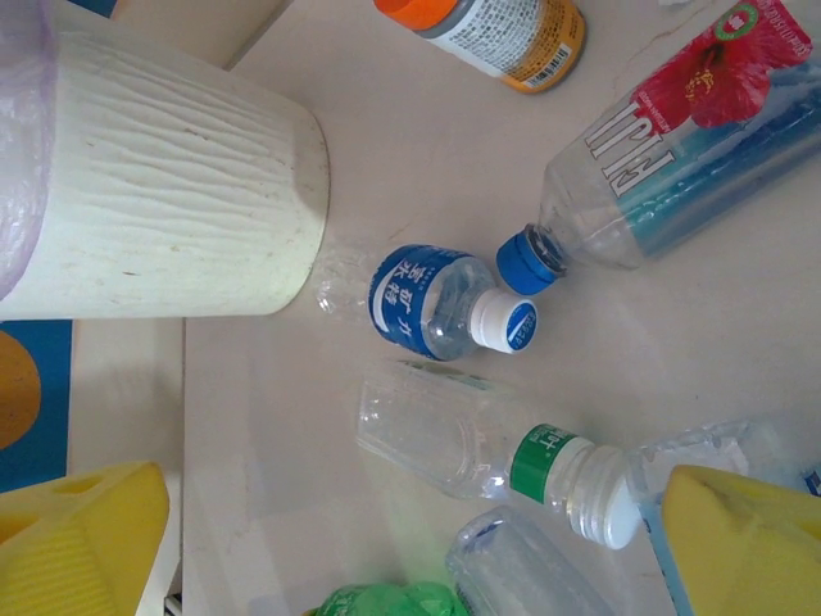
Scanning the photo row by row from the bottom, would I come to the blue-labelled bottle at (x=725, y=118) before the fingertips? Nope.
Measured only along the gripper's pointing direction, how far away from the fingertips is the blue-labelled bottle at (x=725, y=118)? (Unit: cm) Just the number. 11.4
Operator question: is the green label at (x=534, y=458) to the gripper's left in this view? Nope.
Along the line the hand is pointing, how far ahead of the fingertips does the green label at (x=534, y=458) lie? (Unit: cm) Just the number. 10.4
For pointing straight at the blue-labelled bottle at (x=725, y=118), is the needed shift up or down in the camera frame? up
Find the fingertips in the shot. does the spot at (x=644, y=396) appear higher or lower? Higher.
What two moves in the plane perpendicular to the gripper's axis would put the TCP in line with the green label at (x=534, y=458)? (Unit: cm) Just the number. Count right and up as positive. [5.5, -9.0]
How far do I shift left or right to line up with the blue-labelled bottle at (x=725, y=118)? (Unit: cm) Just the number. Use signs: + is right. 10.6
